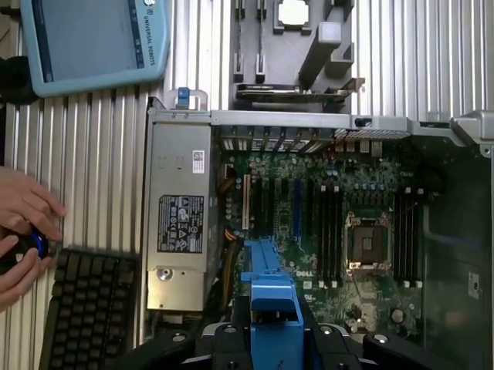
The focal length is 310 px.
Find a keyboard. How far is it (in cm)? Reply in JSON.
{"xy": [88, 327], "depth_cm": 45.7}
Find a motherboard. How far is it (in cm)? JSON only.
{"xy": [338, 208], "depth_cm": 48.6}
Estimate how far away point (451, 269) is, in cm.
42.2
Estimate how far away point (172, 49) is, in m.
0.513
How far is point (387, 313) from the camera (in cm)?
48.4
